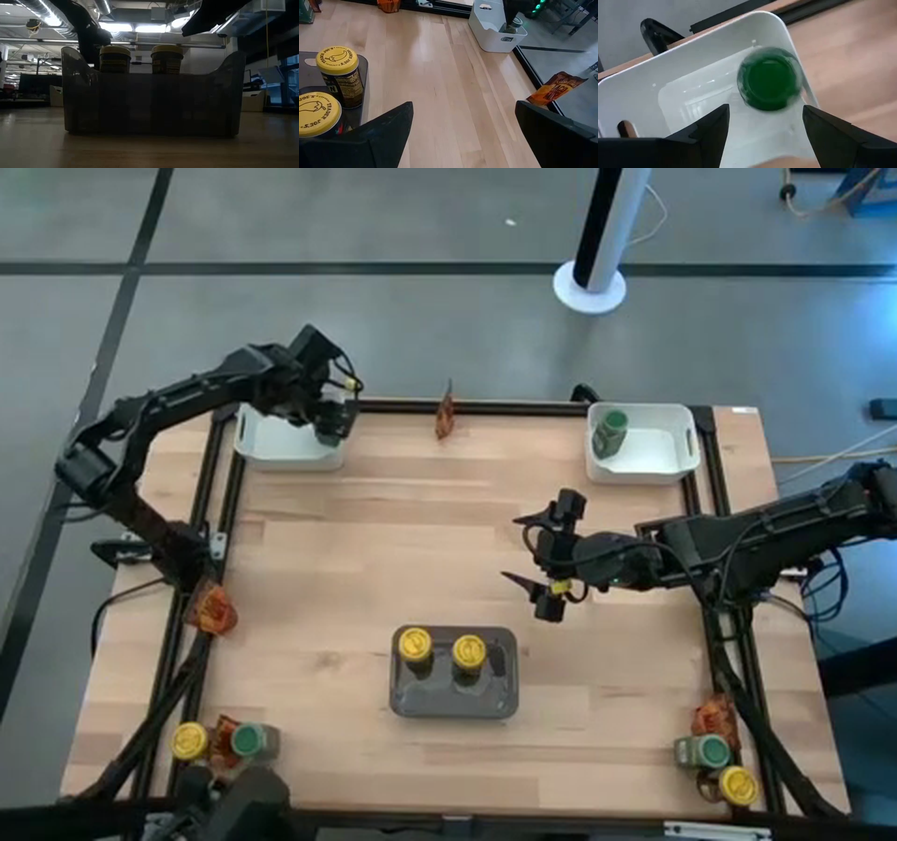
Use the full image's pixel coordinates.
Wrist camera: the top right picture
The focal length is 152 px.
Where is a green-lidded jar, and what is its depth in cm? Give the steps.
Pixel: (768, 85)
Opposite edges: (737, 72), (803, 86)
Size in pixels = √((803 - 737)² + (86 - 72)²) = 67 px
True size ≈ 4.6 cm
Depth = focal length × true size / size in pixels = 152 × 4.6 / 67 = 10.4 cm
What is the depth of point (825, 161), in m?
0.08
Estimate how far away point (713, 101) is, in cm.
22.0
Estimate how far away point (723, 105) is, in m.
0.10
